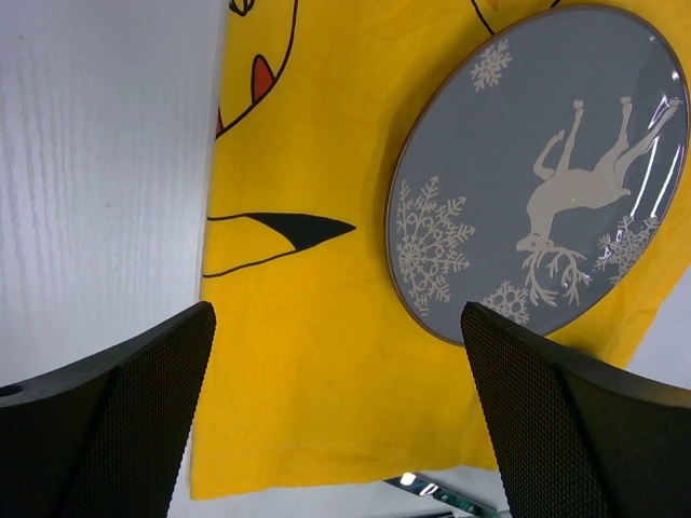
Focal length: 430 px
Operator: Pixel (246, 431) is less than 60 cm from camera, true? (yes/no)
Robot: Yes
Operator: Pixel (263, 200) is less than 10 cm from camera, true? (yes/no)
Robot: No
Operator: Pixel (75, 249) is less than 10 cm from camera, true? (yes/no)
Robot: No
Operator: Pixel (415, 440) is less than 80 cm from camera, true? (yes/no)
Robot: Yes
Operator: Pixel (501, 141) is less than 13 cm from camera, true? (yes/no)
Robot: No
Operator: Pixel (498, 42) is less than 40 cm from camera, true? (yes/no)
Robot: Yes
